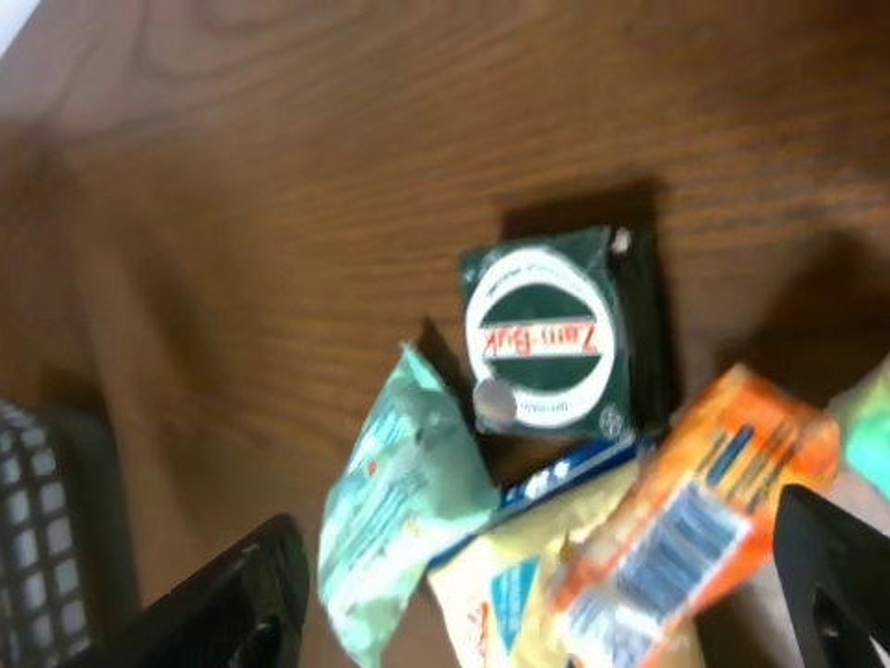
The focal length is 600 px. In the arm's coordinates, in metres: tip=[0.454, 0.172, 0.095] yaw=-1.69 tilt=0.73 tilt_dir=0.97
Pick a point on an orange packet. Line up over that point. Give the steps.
Orange packet: pixel (681, 544)
Where the gripper would land: (656, 471)
Error right in the picture ≈ 0.007 m
Error up in the picture ≈ -0.014 m
Picture right, in the arm's axes = (cos(yaw), sin(yaw)) = (cos(-1.69), sin(-1.69)) = (-0.119, -0.993)
Picture up, in the arm's axes = (-sin(yaw), cos(yaw)) = (0.993, -0.119)
Move = error right * picture right + error up * picture up = 0.007 * (-0.119, -0.993) + (-0.014) * (0.993, -0.119) = (-0.015, -0.005) m
New position = tip + move = (0.454, 0.172) + (-0.015, -0.005) = (0.439, 0.167) m
Distance to move = sqrt((-0.015)^2 + (-0.005)^2) = 0.016 m
Lined up before moving (within 0.02 m)? 0.016 < 0.02, so yes
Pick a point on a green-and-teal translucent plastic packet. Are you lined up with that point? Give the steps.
Green-and-teal translucent plastic packet: pixel (412, 498)
Where the gripper would land: (656, 471)
Error right in the picture ≈ -0.104 m
Error up in the picture ≈ -0.040 m
Picture right, in the arm's axes = (cos(yaw), sin(yaw)) = (cos(-1.69), sin(-1.69)) = (-0.119, -0.993)
Picture up, in the arm's axes = (-sin(yaw), cos(yaw)) = (0.993, -0.119)
Move = error right * picture right + error up * picture up = -0.104 * (-0.119, -0.993) + (-0.040) * (0.993, -0.119) = (-0.027, 0.108) m
New position = tip + move = (0.454, 0.172) + (-0.027, 0.108) = (0.427, 0.280) m
Distance to move = sqrt((-0.027)^2 + 0.108^2) = 0.111 m
Lined up (within 0.02 m)? 0.111 >= 0.02, so no
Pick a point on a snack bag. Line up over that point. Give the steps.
Snack bag: pixel (486, 578)
Where the gripper would land: (656, 471)
Error right in the picture ≈ -0.072 m
Error up in the picture ≈ -0.061 m
Picture right, in the arm's axes = (cos(yaw), sin(yaw)) = (cos(-1.69), sin(-1.69)) = (-0.119, -0.993)
Picture up, in the arm's axes = (-sin(yaw), cos(yaw)) = (0.993, -0.119)
Move = error right * picture right + error up * picture up = -0.072 * (-0.119, -0.993) + (-0.061) * (0.993, -0.119) = (-0.052, 0.079) m
New position = tip + move = (0.454, 0.172) + (-0.052, 0.079) = (0.402, 0.251) m
Distance to move = sqrt((-0.052)^2 + 0.079^2) = 0.095 m
Lined up before moving (within 0.02 m)? 0.095 >= 0.02, so no
